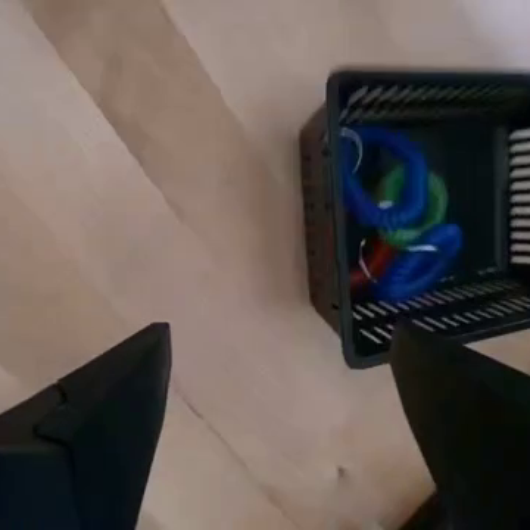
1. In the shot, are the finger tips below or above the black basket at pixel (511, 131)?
In the shot, the finger tips are below the black basket at pixel (511, 131).
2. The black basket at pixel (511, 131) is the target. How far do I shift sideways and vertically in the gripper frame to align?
The gripper should go 137 mm to the right and 32 mm up.
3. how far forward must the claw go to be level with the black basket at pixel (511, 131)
175 mm.
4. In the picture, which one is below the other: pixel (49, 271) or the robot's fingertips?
In the picture, the robot's fingertips are below pixel (49, 271).
